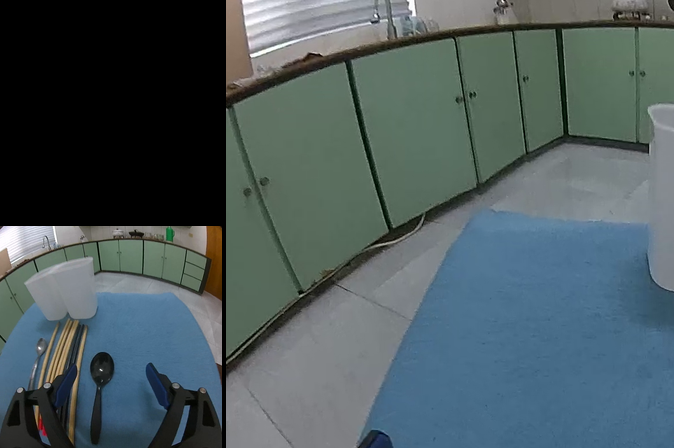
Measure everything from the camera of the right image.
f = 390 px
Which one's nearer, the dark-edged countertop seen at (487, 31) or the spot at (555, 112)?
dark-edged countertop seen at (487, 31)
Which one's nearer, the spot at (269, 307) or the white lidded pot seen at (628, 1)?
spot at (269, 307)
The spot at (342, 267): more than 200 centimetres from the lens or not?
No
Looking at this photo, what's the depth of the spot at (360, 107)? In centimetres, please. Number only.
133.6
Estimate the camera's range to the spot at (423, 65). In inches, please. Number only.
57.3
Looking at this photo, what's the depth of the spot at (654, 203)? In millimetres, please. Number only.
227
